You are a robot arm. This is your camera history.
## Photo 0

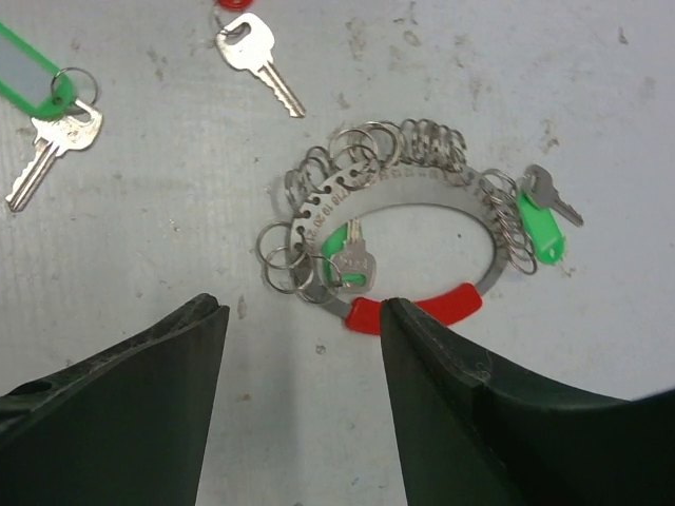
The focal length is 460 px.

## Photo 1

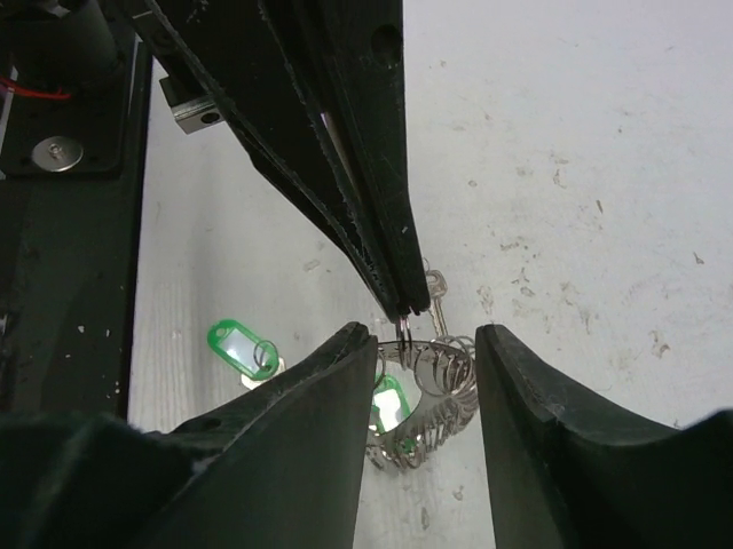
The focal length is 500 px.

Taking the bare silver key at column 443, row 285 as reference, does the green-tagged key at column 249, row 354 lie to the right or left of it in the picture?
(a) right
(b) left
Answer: (b)
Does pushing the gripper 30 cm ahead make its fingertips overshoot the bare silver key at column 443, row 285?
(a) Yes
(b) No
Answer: (a)
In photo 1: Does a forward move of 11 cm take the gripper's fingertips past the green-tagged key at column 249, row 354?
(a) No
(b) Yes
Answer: (b)
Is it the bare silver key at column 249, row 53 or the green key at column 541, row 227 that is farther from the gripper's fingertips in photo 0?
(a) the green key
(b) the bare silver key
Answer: (a)
